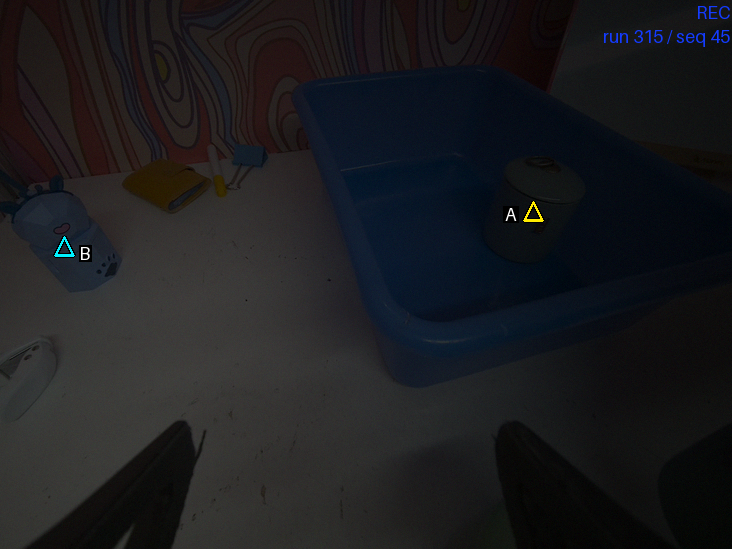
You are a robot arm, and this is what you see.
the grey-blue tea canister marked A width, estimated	3 inches.
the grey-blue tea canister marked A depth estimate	13 inches.
